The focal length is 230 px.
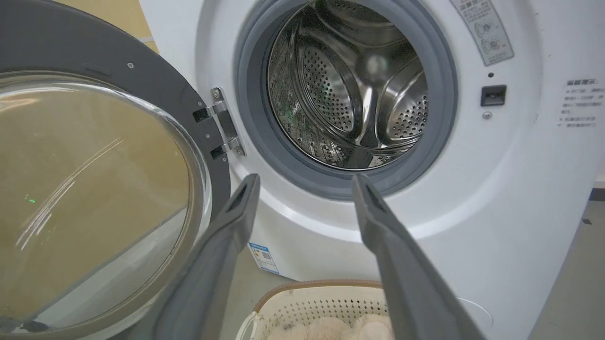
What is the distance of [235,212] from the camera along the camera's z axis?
8.8cm

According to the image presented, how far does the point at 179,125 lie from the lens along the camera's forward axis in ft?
1.260

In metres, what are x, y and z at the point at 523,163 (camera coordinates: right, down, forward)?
(0.246, -0.005, 0.246)

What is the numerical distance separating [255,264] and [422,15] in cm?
75.6

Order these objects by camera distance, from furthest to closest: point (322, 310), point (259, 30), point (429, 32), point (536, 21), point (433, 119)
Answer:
point (322, 310) > point (259, 30) > point (433, 119) > point (429, 32) > point (536, 21)

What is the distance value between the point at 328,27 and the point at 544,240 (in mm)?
637

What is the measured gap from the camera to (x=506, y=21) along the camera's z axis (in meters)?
0.207

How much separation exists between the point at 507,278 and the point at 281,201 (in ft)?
1.311

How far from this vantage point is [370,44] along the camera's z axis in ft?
1.967

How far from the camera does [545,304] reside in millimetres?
339

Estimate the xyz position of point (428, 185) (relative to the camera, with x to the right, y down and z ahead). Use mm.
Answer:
(182, 24, 329)

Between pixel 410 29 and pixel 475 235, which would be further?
pixel 475 235

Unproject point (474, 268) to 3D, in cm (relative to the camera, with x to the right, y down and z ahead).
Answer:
(26.3, 15.2, 34.2)

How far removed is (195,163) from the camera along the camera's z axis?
416mm

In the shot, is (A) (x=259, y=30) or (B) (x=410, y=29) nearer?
(B) (x=410, y=29)

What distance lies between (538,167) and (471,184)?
0.071m

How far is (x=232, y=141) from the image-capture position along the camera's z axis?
462 mm

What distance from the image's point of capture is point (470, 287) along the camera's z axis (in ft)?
1.190

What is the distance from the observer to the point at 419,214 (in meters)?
0.358

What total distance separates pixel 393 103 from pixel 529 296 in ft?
1.636

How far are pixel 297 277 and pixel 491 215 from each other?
47.5 centimetres

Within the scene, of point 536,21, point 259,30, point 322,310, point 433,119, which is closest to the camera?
point 536,21

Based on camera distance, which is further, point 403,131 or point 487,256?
point 403,131
